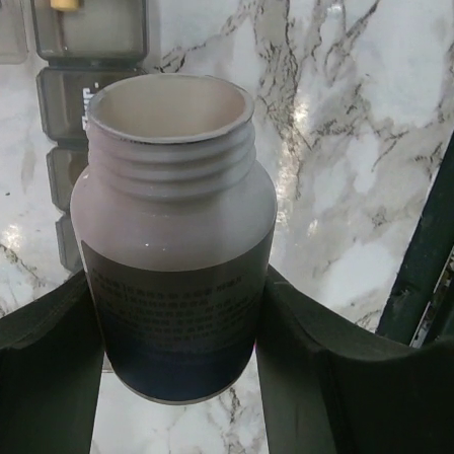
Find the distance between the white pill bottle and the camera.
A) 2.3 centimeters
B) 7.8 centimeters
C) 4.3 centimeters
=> B
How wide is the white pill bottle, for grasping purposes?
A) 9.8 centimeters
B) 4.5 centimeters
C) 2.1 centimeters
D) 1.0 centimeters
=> B
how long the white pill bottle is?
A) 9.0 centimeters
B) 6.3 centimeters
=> A
